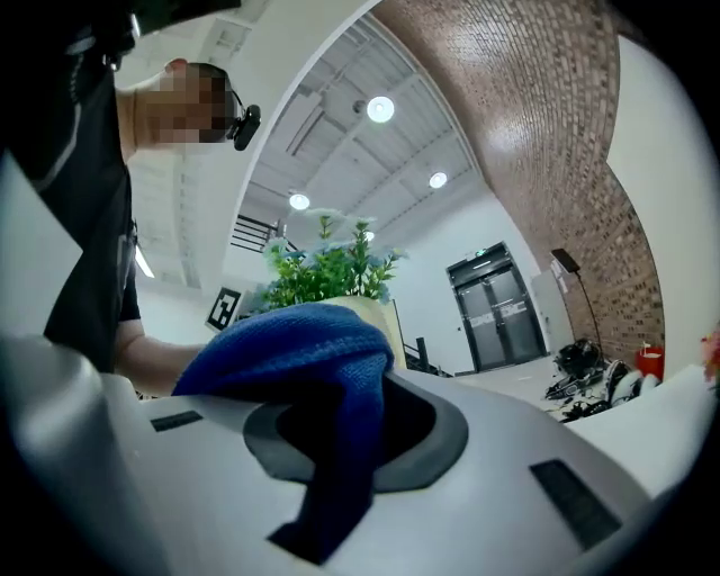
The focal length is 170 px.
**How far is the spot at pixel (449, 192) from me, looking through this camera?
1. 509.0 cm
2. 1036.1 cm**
1.

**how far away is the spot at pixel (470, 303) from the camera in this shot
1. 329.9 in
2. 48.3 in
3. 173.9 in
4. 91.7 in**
3.

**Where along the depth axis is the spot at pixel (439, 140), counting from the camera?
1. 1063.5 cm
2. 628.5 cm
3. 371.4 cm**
3.

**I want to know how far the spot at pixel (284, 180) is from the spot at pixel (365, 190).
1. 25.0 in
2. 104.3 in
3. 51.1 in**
2.

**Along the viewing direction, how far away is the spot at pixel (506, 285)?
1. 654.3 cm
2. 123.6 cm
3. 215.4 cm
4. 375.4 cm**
4.

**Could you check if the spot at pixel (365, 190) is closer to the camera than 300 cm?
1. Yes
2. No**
2.

